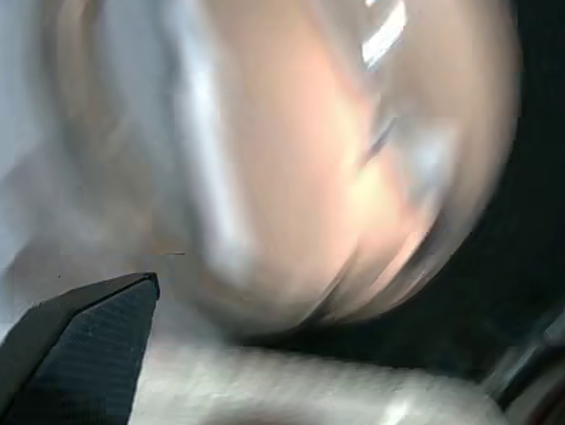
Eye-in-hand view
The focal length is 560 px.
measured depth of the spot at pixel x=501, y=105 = 25 centimeters
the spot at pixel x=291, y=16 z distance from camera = 27 centimeters
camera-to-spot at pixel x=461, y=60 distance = 25 centimeters
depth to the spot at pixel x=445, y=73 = 25 centimeters
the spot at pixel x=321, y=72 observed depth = 28 centimeters
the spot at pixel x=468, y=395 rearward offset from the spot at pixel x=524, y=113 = 9 centimeters
